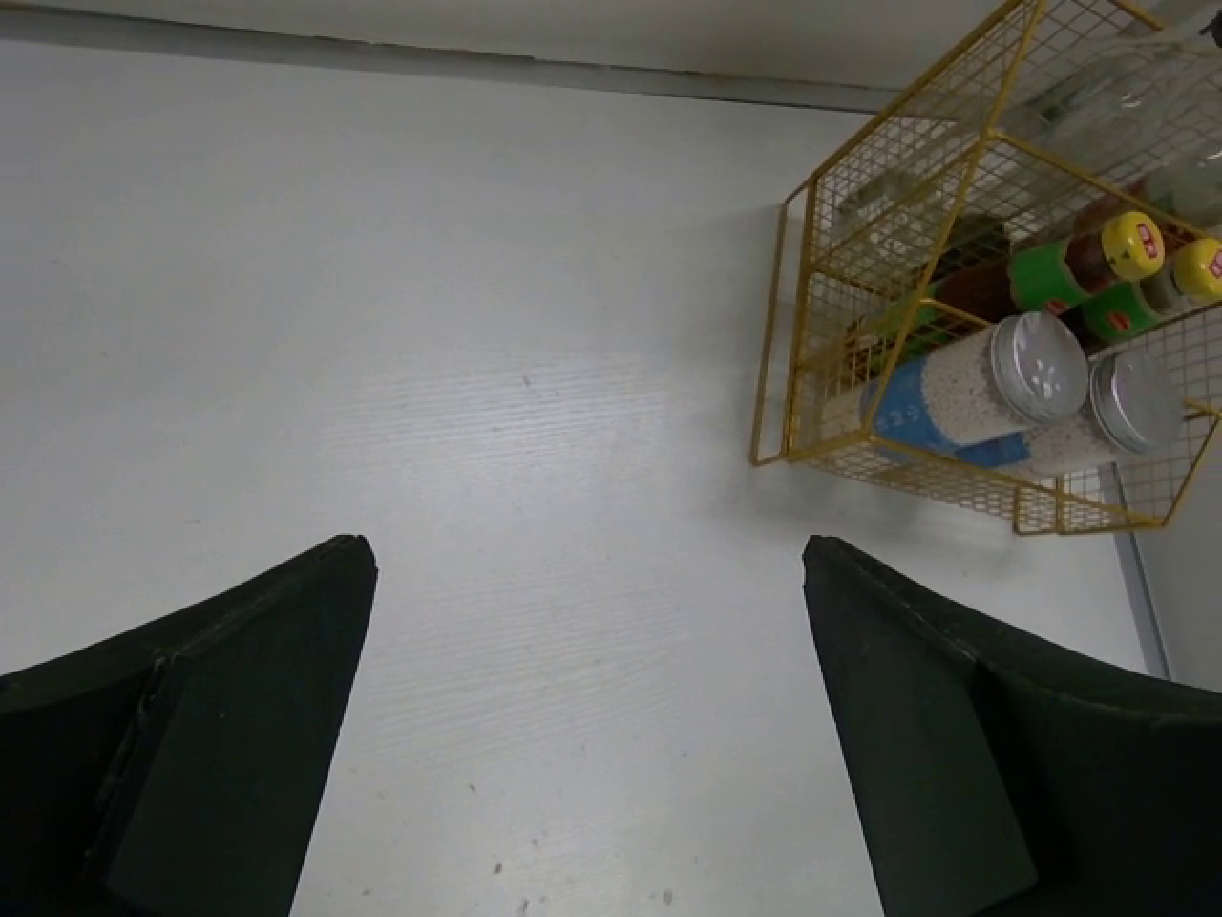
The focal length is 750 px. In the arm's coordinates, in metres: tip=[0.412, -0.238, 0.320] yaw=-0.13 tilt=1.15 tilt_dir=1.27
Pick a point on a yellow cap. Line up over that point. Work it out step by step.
Yellow cap: at (1135, 249)
Spot straight below the gripper: (416, 613)
Error right in the picture ≈ 0.303 m
Error up in the picture ≈ 0.167 m
Picture right, in the arm's axes = (cos(yaw), sin(yaw)) = (cos(-0.13), sin(-0.13)) = (0.992, -0.130)
Picture up, in the arm's axes = (-sin(yaw), cos(yaw)) = (0.130, 0.992)
Move = error right * picture right + error up * picture up = 0.303 * (0.992, -0.130) + 0.167 * (0.130, 0.992) = (0.322, 0.126) m
Goal = tip + move = (0.412, -0.238) + (0.322, 0.126) = (0.734, -0.112) m
Distance to move = sqrt(0.322^2 + 0.126^2) = 0.346 m
Lined up already (within 0.02 m)? 0.346 >= 0.02, so no
